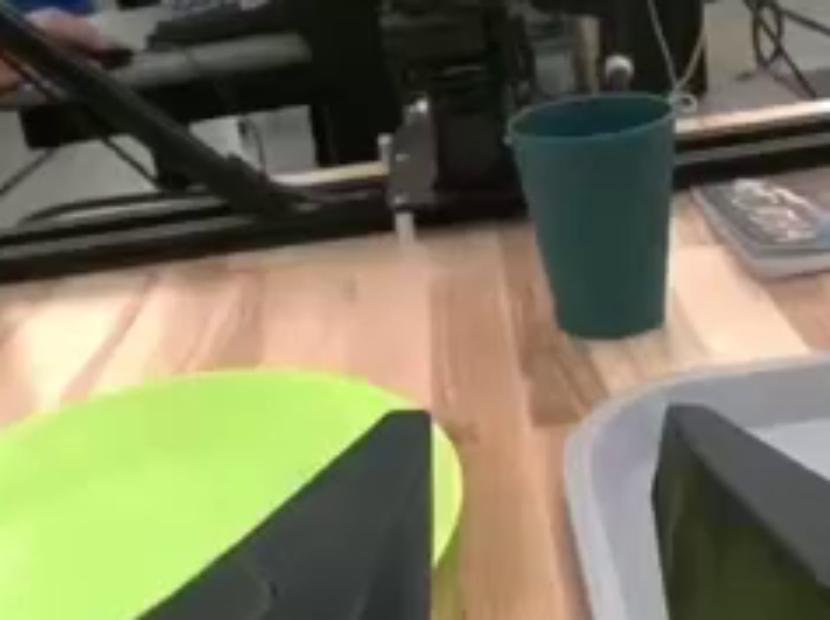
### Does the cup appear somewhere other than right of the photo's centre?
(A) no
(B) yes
A

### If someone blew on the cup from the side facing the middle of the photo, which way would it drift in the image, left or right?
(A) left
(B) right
B

